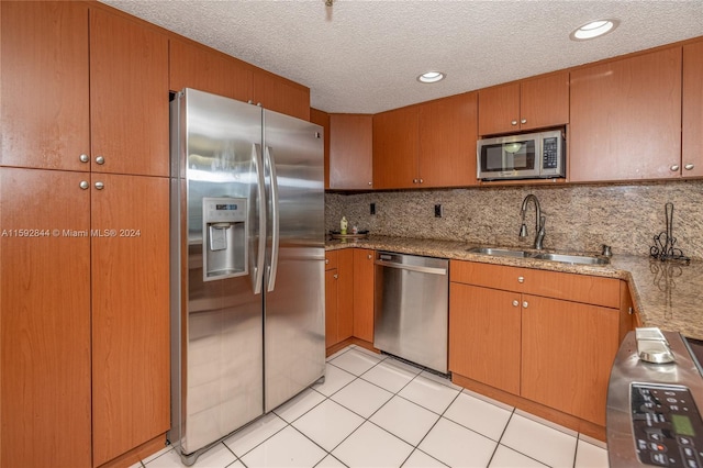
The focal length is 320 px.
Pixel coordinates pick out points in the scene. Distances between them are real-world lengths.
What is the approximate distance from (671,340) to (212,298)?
66.9 inches

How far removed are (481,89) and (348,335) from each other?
7.43 feet

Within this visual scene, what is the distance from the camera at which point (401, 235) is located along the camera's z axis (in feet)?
10.9

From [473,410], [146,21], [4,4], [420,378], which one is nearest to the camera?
[4,4]

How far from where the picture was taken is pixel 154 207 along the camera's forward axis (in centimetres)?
162

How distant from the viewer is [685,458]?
39 cm

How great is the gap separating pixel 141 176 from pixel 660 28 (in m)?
2.68

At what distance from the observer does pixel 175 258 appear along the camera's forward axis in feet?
5.41

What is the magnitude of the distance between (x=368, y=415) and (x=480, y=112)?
2.25m

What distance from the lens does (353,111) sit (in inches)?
120

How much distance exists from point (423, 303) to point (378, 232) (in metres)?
1.23

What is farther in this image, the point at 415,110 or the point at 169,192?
the point at 415,110

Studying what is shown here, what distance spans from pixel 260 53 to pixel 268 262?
4.04 feet

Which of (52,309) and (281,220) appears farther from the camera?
(281,220)

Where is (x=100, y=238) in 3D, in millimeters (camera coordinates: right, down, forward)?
(-1140, 22, 1466)

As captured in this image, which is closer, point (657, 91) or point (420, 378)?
point (657, 91)

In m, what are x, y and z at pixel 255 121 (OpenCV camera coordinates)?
(-0.53, -0.62, 1.78)

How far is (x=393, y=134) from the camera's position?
116 inches

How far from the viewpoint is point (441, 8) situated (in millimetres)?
1481

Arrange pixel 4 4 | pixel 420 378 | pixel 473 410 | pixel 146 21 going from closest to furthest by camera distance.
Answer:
pixel 4 4, pixel 146 21, pixel 473 410, pixel 420 378

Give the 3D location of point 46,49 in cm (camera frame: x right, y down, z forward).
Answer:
(-124, -75, 131)

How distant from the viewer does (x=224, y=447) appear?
5.69ft

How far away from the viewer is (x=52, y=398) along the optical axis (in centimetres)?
137
